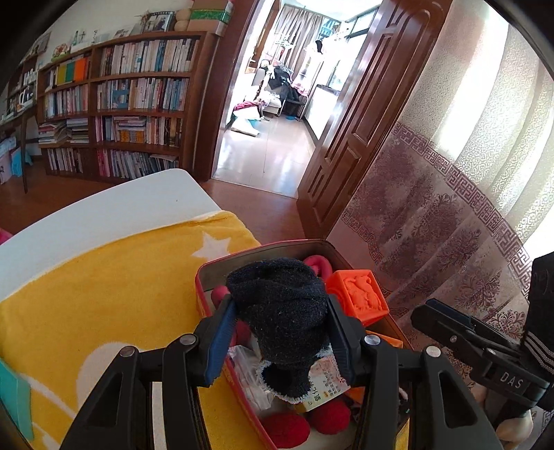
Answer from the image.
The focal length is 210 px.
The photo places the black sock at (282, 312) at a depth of 0.091 meters.
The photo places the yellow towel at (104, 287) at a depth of 0.193 meters.
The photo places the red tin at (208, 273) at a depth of 0.205 meters.
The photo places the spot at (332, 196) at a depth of 1.145 meters.
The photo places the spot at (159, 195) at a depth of 0.341 meters.
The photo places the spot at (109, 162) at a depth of 1.120 meters.
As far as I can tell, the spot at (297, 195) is 1.819 meters from the camera.
